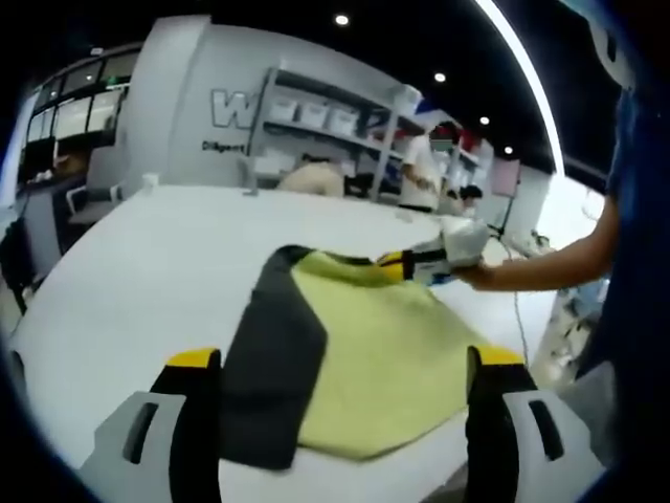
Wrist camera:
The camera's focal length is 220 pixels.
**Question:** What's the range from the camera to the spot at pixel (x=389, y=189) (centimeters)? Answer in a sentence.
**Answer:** It's about 315.3 cm away.

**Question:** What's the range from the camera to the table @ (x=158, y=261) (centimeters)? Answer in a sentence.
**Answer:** It's about 31.7 cm away.

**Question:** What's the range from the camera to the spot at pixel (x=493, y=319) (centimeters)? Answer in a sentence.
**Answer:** It's about 42.8 cm away.

